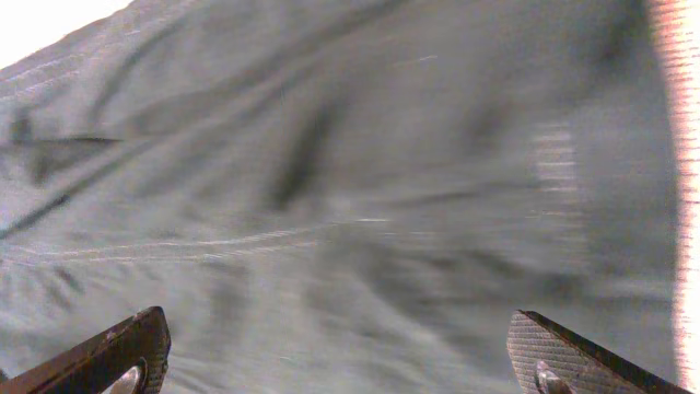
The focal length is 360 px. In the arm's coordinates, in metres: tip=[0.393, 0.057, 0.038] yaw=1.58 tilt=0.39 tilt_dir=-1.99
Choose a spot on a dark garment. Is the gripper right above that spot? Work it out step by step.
Dark garment: at (341, 174)
Where the gripper would land: (391, 252)
Offset right in the image ≈ -0.021 m
Offset up in the image ≈ 0.030 m
Image right, in the arm's axes = (cos(yaw), sin(yaw)) = (cos(1.58), sin(1.58)) = (-0.009, 1.000)
Image up, in the arm's axes = (-sin(yaw), cos(yaw)) = (-1.000, -0.009)
Move = offset right * image right + offset up * image up = -0.021 * (-0.009, 1.000) + 0.030 * (-1.000, -0.009) = (-0.030, -0.021) m
Target = tip + move = (0.393, 0.057) + (-0.030, -0.021) = (0.363, 0.036) m
Length of the move = sqrt((-0.030)^2 + (-0.021)^2) = 0.037 m
Lined up (within 0.02 m)? 0.037 >= 0.02, so no
